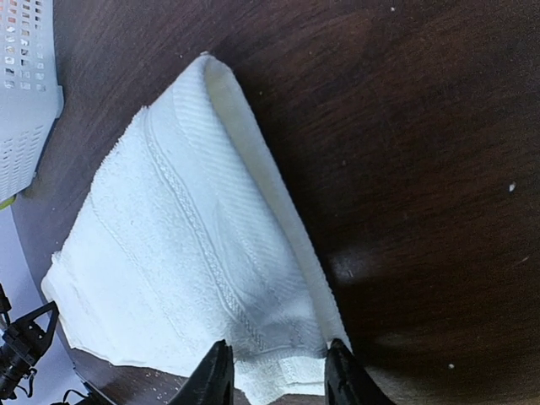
For alignment with the towel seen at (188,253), how should the TCP move sideways and vertically in the tool frame?
A. left: 3.3cm, up: 3.0cm
B. right: 3.3cm, down: 3.0cm
C. left: 3.3cm, down: 3.0cm
D. right: 3.3cm, up: 3.0cm

A. left: 3.3cm, up: 3.0cm

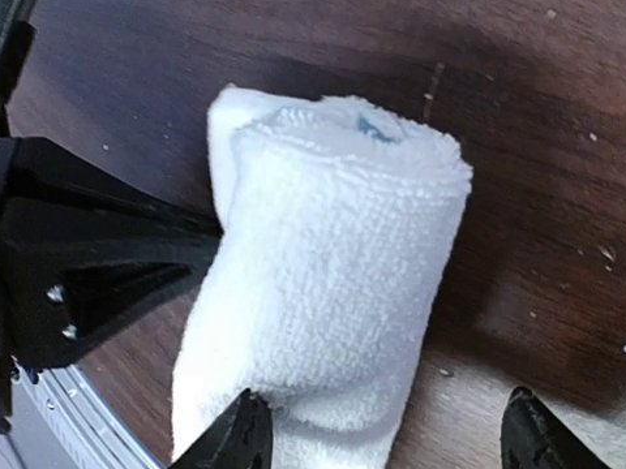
For alignment with the towel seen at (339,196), how should the TCP move sideways and vertically in the tool frame?
A. left: 0.9cm, down: 5.0cm
B. left: 0.9cm, up: 5.0cm

B. left: 0.9cm, up: 5.0cm

